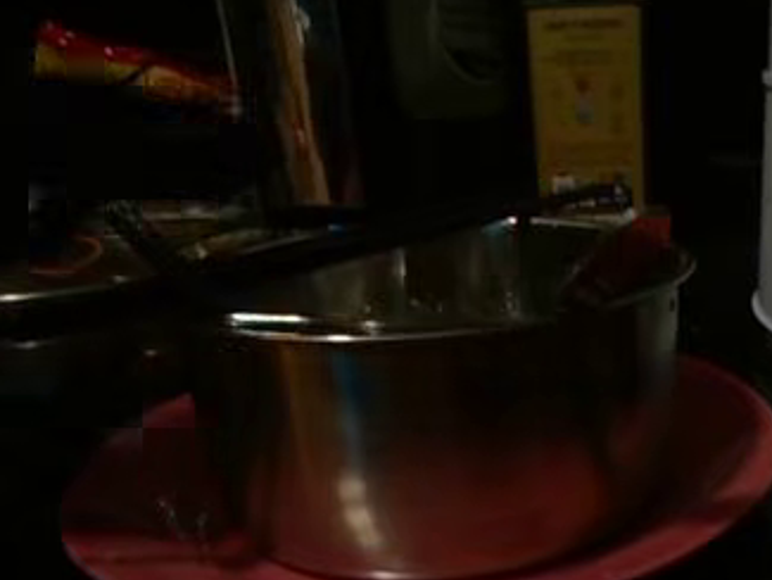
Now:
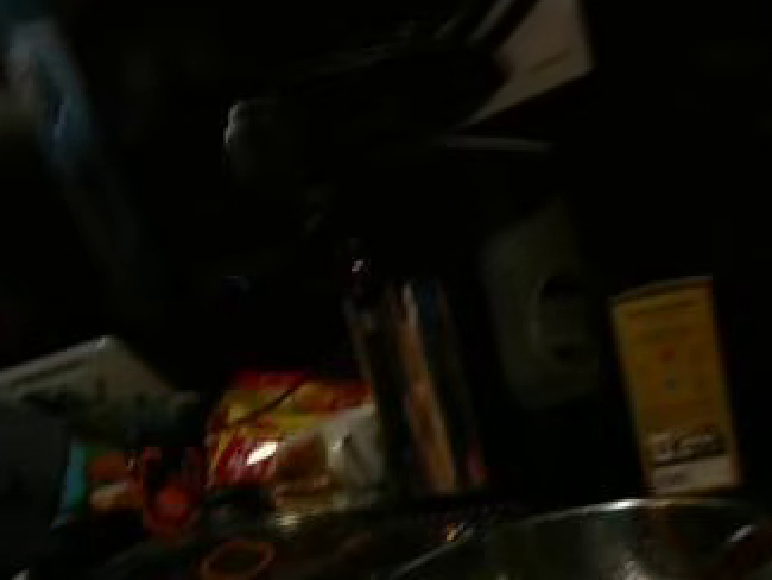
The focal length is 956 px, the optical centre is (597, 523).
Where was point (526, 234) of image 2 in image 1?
out of view
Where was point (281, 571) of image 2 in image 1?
[113, 268]
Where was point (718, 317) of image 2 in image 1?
[646, 46]
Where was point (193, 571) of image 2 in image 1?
[7, 259]
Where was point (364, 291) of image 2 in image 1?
out of view
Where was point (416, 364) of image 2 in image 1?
[289, 42]
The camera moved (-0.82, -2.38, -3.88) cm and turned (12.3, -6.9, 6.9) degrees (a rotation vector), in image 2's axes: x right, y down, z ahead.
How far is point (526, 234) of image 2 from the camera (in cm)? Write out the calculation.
Match in image 1: out of view, so can't triangulate
Depth by eye ≈ 61.9 cm
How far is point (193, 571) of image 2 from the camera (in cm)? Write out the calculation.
Match in image 1: (7, 259)
Lens distortion: small
With the camera's turn undone = (7, 259) rotated by (-12.3, 6.9, -6.9) degrees = (156, 539)
Shift in x = 156 − 193 = -37 px
Pixels from centre = 156 − 597 = -441 px
Depth = (focal length × move right − pixels from centre × move ahead) / shift = (956 × (-0.82) − (-441) × (-3.88)) / (-37) = (-783.92 − 1711.08) / (-37) = -2495 / (-37) = 67.4 cm
